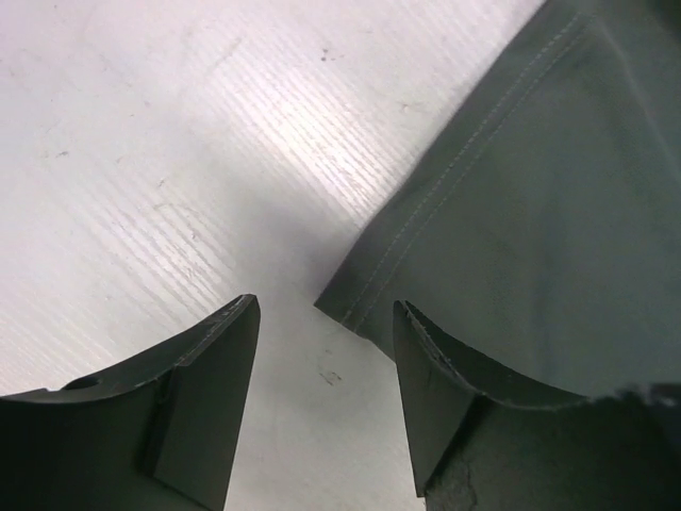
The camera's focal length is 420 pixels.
(1) What's the distance to the surface at [262, 323] from the camera position (cm)?
Solution: 18 cm
(2) Where along the depth axis is the surface at [586, 169], counting from the camera (cm)?
Solution: 18 cm
(3) In this image, is the surface at [329, 301] over 10 cm away from the camera?
Solution: Yes
(4) depth of the surface at [356, 68]
Measure in cm.
Solution: 17 cm
(5) how about the surface at [577, 99], is it farther than 30 cm from the camera
Solution: No
(6) Please give distance of the surface at [356, 68] from the surface at [586, 169]. Measure in cm.
Solution: 11 cm
(7) Given the surface at [670, 188] and the surface at [187, 445], return the one closer to the camera.
Solution: The surface at [187, 445]
